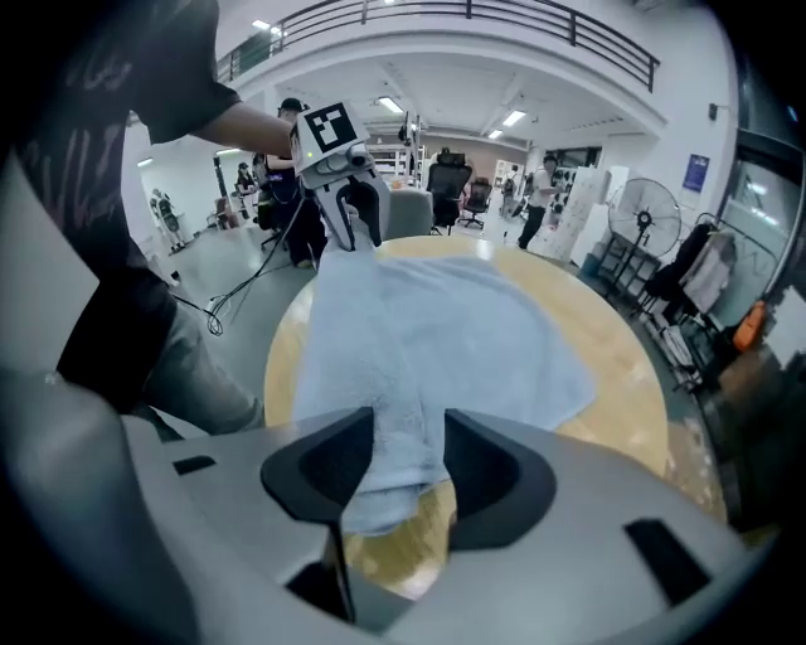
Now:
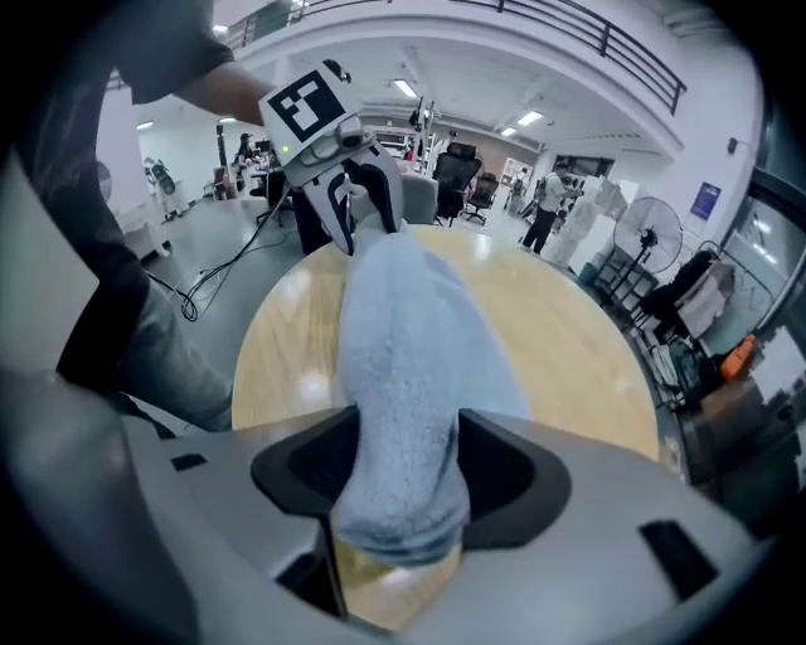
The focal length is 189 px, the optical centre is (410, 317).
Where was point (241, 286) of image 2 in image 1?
[252, 310]
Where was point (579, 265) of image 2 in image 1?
[581, 257]
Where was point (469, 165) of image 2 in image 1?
[461, 172]
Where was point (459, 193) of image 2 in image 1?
[453, 201]
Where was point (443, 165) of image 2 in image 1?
[437, 176]
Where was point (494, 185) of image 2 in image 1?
[488, 189]
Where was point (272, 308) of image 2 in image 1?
[296, 317]
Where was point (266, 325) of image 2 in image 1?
[292, 331]
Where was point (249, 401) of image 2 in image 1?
[283, 392]
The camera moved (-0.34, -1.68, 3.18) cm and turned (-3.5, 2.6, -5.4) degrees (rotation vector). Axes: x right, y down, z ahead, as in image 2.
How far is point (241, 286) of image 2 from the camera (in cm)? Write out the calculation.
In image 1: (252, 310)
Lens distortion: too large to triangulate
Estimated depth ≈ 125.7 cm
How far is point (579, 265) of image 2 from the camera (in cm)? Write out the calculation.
In image 1: (581, 257)
Lens distortion: too large to triangulate
Estimated depth ≈ 229.4 cm
